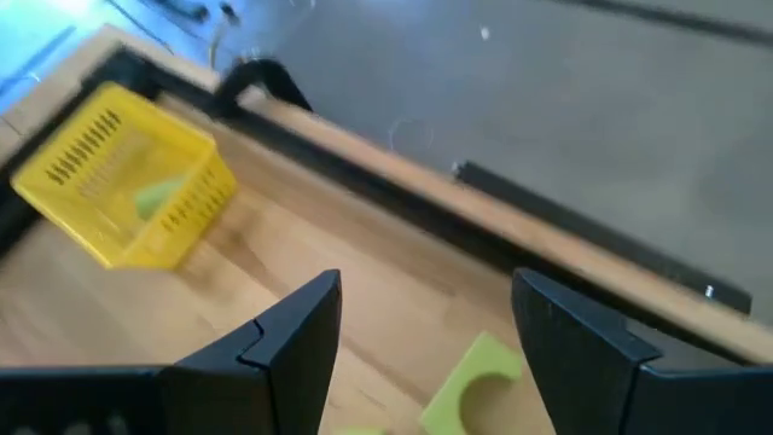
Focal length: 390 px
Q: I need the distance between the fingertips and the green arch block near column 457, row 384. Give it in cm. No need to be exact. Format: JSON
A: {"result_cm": 13}
